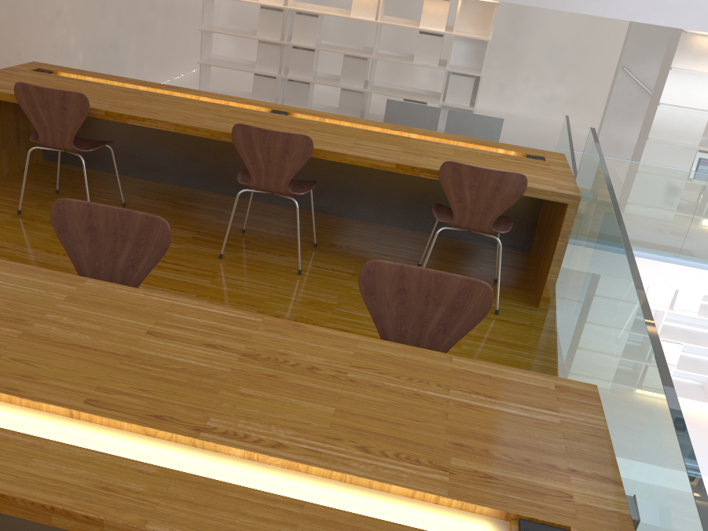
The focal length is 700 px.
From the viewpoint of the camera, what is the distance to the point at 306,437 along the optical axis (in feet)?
4.61

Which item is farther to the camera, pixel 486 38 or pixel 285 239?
pixel 486 38

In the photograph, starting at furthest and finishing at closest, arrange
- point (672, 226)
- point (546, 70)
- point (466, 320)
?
point (546, 70)
point (672, 226)
point (466, 320)

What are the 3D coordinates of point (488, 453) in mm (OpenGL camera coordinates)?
(277, -388, -1442)

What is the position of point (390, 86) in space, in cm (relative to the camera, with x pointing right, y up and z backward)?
(38, 186, -723)

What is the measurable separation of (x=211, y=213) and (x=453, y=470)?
289 centimetres

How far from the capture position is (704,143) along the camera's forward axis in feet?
22.4

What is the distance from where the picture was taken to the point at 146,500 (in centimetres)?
120

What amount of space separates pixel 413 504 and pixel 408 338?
31.4 inches

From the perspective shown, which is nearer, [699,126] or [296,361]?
[296,361]

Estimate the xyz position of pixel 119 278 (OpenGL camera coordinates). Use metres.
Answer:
(-0.73, -0.04, -2.16)

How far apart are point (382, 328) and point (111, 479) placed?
3.30 feet

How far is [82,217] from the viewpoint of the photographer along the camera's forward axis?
2123 mm

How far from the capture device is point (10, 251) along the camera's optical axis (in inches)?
127

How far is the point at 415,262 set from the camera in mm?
3757

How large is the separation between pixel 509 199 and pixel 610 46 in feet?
27.2

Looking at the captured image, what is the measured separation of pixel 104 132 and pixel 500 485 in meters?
3.65

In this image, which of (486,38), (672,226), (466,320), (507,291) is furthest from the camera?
(486,38)

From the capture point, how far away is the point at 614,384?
1.88 meters

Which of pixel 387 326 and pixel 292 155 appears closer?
pixel 387 326

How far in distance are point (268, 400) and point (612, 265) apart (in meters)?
1.33

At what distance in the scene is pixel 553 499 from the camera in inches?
53.0

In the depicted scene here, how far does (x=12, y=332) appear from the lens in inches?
62.7
